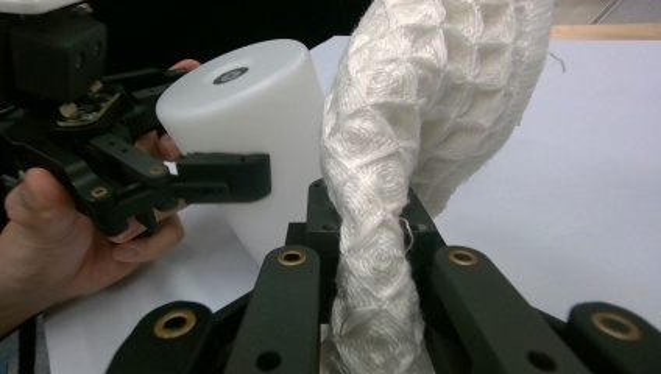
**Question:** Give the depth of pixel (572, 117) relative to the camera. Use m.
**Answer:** 0.252 m.

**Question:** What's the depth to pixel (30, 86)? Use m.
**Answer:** 0.146 m.

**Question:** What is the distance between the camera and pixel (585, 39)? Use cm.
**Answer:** 32.9 cm.

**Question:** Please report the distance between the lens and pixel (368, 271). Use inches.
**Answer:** 2.7 in.

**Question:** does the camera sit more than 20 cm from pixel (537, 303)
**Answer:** No.

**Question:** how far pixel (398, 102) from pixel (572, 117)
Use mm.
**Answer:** 246 mm.

